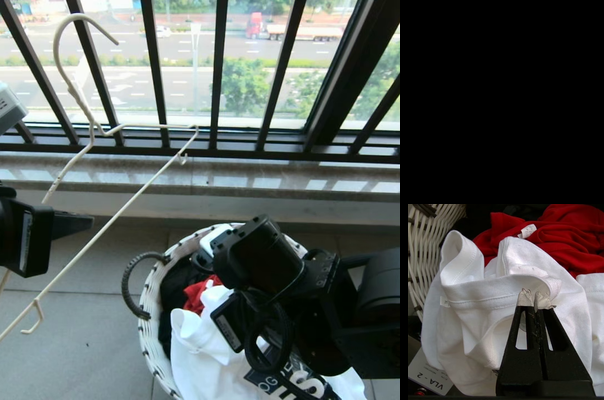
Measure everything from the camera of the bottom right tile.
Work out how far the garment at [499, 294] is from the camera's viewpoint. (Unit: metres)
roughly 0.152 m
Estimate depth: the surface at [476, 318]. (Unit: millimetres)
roughly 175 mm
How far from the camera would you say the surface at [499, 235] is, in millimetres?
roughly 228 mm
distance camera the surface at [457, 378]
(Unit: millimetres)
roughly 235 mm
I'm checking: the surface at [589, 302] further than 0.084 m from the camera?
yep
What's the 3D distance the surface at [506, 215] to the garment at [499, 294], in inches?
roughly 5.0 in
